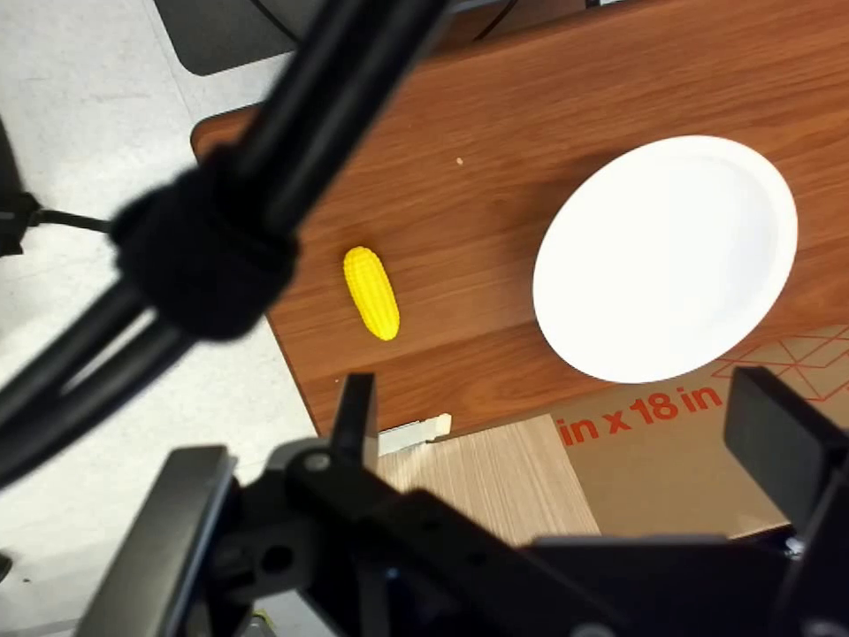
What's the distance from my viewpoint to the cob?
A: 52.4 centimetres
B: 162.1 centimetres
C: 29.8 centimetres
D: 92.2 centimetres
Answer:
A
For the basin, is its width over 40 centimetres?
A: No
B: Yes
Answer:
A
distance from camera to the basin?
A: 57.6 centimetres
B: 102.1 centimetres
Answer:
A
